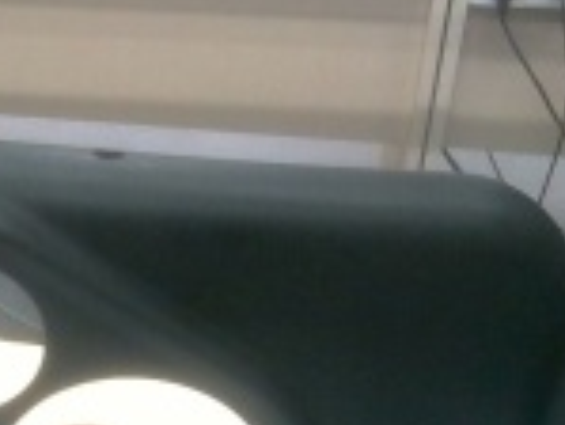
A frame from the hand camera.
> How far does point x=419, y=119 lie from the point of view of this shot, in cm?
162.2 centimetres
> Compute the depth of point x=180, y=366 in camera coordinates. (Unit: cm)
7.9 centimetres
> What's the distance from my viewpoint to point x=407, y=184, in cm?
8.4 centimetres
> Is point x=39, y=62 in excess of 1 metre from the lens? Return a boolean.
True
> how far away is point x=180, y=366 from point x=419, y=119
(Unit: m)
1.575 metres
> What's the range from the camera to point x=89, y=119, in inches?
64.1 inches
